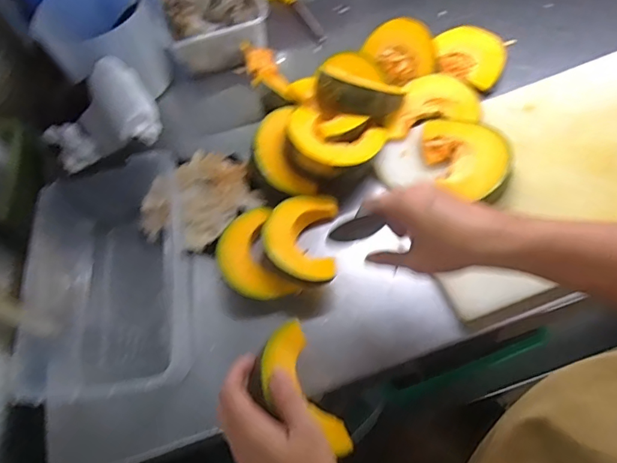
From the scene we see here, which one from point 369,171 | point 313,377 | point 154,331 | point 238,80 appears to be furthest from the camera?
point 238,80

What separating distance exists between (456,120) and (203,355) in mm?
397

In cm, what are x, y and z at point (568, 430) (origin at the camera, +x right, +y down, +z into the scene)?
(12.2, 9.3, 21.8)

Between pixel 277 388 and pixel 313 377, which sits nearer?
pixel 277 388

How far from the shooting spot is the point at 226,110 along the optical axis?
0.77 meters

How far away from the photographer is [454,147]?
0.55m

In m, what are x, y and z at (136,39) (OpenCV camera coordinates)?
(-0.235, -0.263, 0.634)

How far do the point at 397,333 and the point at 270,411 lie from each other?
6.92 inches

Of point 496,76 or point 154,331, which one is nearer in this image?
point 154,331

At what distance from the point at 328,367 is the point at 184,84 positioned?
0.53 meters

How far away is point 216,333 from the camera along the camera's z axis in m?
0.51

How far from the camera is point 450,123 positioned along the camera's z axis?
1.828 ft

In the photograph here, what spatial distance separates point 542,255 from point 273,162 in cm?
31.1

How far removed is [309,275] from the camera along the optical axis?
1.587 feet

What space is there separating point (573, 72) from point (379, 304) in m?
0.40

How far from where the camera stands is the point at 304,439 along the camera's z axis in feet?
1.11

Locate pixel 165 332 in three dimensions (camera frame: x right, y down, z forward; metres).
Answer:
(-0.155, 0.109, 0.500)

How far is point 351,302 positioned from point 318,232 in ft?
0.32

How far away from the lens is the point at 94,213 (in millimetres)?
573

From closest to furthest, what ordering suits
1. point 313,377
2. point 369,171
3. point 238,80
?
point 313,377 → point 369,171 → point 238,80

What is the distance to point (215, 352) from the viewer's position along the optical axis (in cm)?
49.3

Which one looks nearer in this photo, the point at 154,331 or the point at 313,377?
the point at 313,377

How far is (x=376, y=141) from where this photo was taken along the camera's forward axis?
1.848 feet
